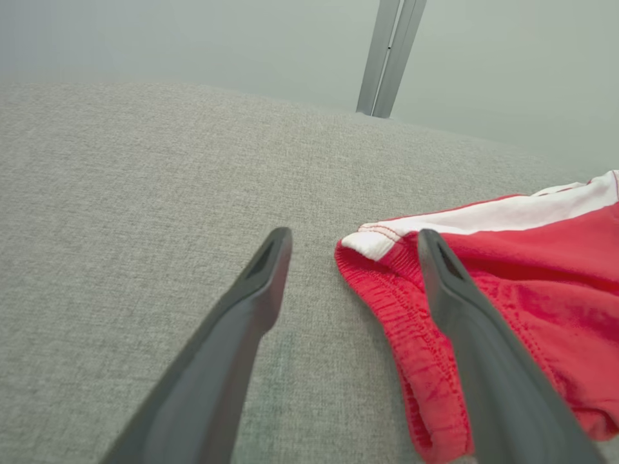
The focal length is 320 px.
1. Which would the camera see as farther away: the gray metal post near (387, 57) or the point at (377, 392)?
The gray metal post near (387, 57), I'd say.
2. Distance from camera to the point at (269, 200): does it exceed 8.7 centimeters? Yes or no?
Yes.
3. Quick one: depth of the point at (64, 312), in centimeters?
About 14.2 centimeters from the camera.
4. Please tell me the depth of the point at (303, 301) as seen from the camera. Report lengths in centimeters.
I'd estimate 15.4 centimeters.
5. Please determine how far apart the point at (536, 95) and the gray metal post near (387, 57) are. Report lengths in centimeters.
They're about 31.1 centimeters apart.
